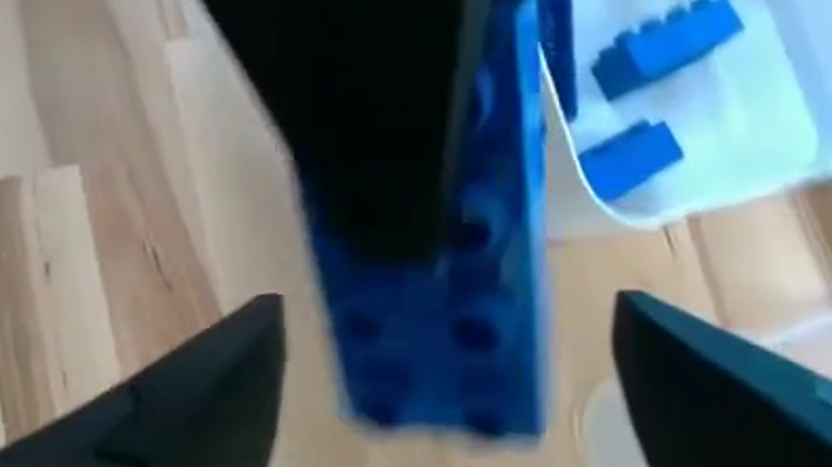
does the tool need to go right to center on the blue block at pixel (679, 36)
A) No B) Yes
B
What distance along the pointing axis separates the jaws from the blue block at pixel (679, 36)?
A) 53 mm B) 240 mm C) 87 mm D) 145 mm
B
